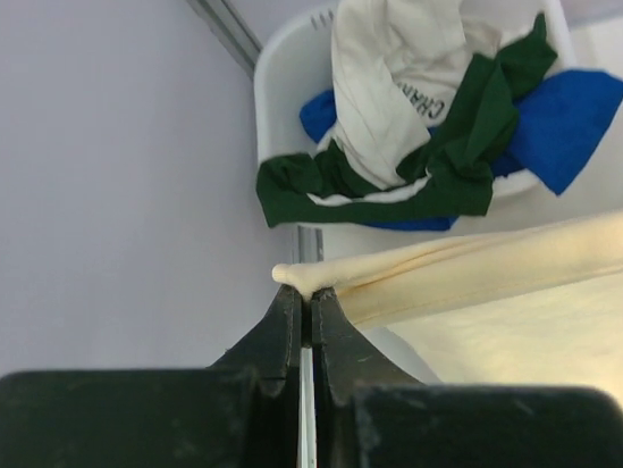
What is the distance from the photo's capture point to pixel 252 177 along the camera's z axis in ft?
1.930

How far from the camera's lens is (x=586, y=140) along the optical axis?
399mm

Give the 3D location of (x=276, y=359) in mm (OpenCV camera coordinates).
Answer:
(-7, 24, 83)

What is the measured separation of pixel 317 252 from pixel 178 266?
0.870 feet

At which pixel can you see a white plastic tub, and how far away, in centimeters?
(278,77), 57.7 centimeters

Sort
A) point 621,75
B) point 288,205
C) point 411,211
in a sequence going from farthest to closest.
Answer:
point 621,75 > point 288,205 > point 411,211

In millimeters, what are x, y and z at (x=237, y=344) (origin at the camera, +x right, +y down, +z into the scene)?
(-15, 23, 92)

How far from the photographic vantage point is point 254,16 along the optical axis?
22.46 inches

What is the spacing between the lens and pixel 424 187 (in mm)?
429

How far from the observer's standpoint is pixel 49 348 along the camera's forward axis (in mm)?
274

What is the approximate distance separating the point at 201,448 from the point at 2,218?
0.287m

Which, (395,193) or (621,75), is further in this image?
(621,75)

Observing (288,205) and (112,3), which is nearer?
(112,3)

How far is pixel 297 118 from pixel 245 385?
62.6 cm

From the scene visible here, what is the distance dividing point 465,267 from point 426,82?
19.70 inches

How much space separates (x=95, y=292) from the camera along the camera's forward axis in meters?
0.315

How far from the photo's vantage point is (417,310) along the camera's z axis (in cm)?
15.5

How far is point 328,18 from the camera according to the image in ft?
1.816
